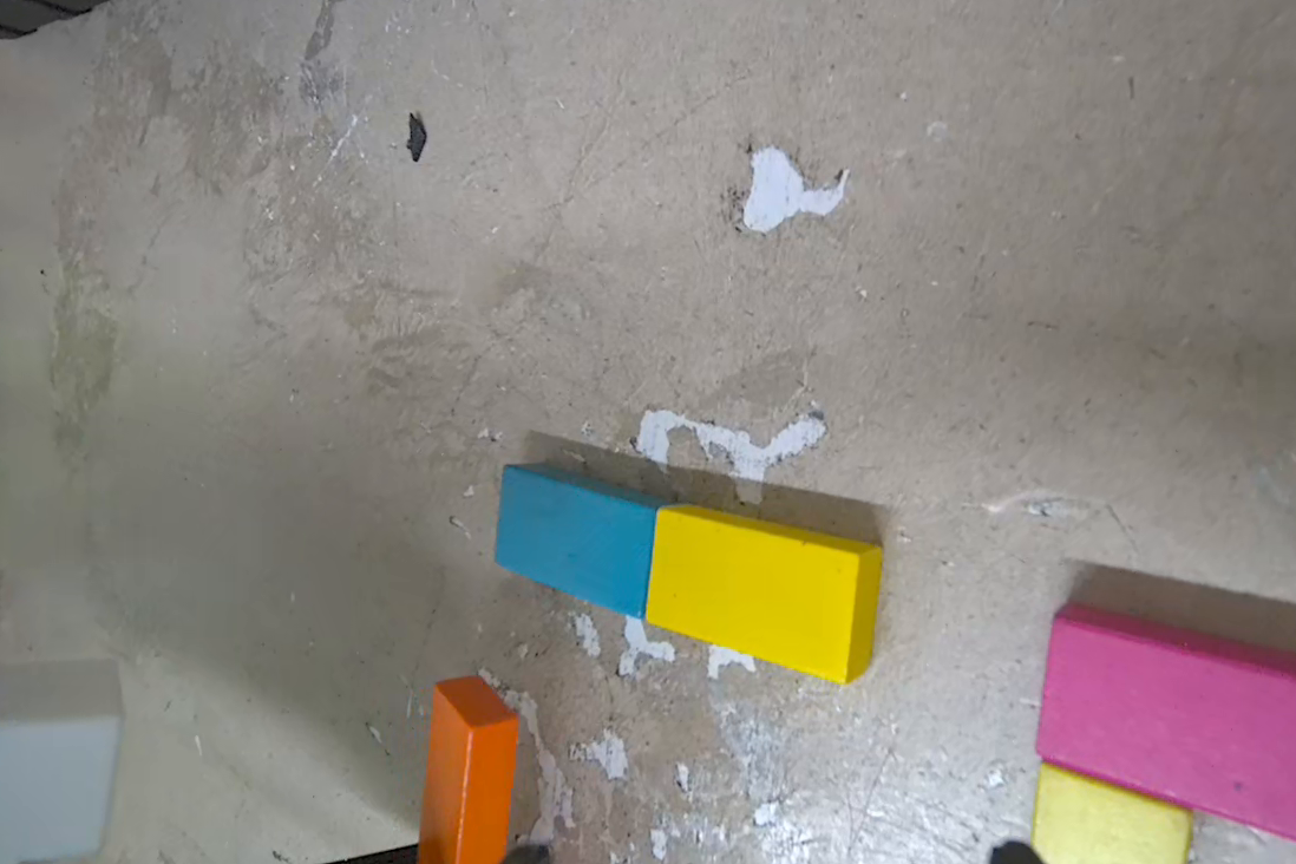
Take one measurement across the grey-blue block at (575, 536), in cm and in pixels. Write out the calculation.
True size: about 3.2 cm
Endpoints: (561, 590), (591, 480)
Apparent size = sqrt((591 - 561)^2 + (590 - 480)^2) = 114 px
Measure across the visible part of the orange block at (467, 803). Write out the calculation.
True size: about 2.6 cm
Endpoints: (423, 799), (510, 808)
Apparent size = sqrt((510 - 423)^2 + (808 - 799)^2) = 87 px
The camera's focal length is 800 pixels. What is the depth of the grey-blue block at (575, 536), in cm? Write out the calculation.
Distance from the camera = focal length * true size / apparent size = 800 * 3.2 / 114 = 22.5 cm
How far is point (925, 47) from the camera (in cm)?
19.3
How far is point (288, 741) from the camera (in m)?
0.330
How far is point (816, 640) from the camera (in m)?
0.192
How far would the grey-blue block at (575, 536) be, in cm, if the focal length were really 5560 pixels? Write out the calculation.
Distance from the camera = focal length * true size / apparent size = 5560 * 3.2 / 114 = 156.1 cm
